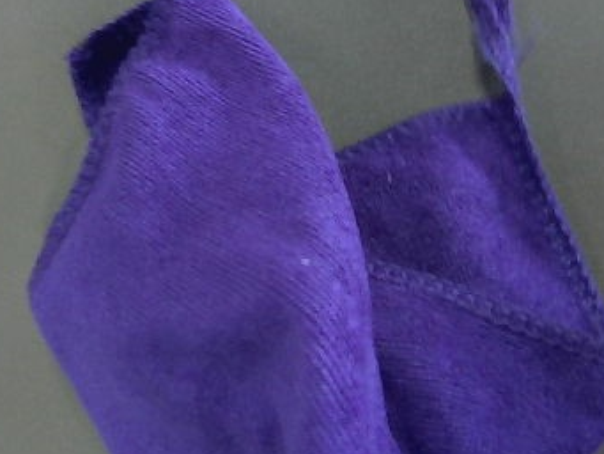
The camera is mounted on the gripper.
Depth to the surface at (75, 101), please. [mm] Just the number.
223
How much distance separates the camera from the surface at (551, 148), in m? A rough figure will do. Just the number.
0.22
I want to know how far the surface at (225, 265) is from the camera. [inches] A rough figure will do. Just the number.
7
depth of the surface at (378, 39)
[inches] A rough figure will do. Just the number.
9
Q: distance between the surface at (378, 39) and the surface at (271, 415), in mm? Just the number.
100
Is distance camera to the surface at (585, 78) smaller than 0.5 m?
yes
